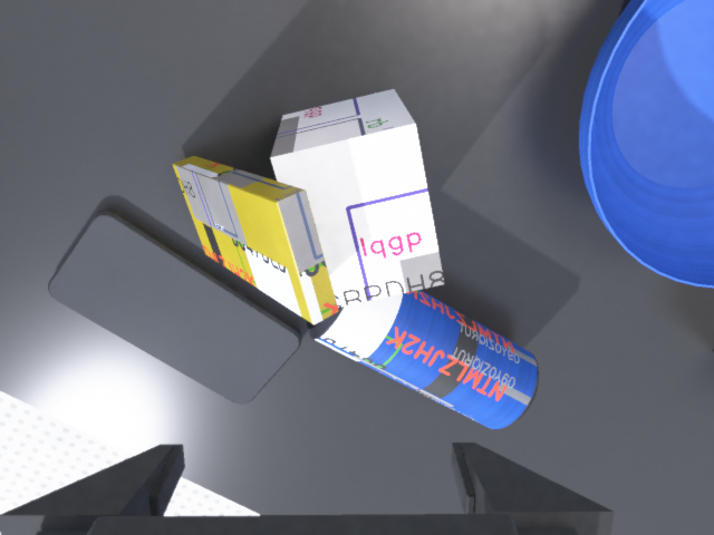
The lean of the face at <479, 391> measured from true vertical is 86°.
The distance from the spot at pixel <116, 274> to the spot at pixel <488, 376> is 22 centimeters.
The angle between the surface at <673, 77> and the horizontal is 0°.
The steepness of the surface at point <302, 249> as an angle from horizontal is 32°.
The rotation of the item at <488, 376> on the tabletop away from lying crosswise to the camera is 33°.
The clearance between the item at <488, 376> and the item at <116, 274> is 2 centimeters.
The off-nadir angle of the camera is 26°.
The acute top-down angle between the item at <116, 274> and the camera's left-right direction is 39°.
